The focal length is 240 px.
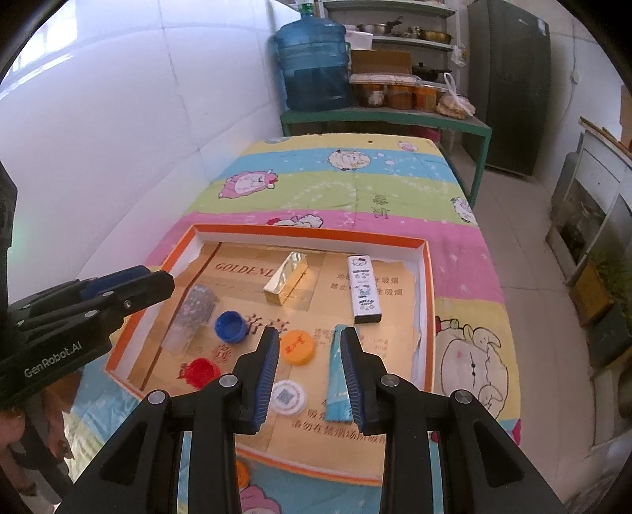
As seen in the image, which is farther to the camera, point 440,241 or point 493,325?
point 440,241

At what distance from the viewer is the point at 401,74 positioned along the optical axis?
2.139ft

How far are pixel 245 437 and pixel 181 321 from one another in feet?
0.417

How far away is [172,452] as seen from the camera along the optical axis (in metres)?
0.050

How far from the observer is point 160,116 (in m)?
0.306

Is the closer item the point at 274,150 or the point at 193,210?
the point at 193,210

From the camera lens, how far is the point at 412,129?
1211 millimetres

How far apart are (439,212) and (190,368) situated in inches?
14.52

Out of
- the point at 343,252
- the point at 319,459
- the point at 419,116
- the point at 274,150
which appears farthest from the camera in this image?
the point at 419,116

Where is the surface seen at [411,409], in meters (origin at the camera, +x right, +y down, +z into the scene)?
(0.031, 0.043, 0.062)

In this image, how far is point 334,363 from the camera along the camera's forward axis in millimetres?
184

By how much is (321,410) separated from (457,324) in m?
0.150

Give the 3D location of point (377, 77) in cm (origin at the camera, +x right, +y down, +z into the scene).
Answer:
(24.2, -71.3, 66.6)

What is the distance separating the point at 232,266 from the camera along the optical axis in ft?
0.943

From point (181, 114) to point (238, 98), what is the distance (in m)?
0.240

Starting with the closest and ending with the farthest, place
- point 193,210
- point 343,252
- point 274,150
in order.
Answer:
point 343,252, point 193,210, point 274,150

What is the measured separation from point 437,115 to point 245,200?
78.3 centimetres

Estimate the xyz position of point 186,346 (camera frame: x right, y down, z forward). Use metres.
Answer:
(-0.127, 0.077, 0.215)

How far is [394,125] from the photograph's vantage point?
119.6cm

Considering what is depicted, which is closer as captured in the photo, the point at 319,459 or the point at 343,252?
the point at 319,459

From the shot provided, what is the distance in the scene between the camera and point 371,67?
681 mm

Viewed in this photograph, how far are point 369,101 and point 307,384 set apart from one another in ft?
3.076

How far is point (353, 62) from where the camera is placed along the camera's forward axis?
677 millimetres
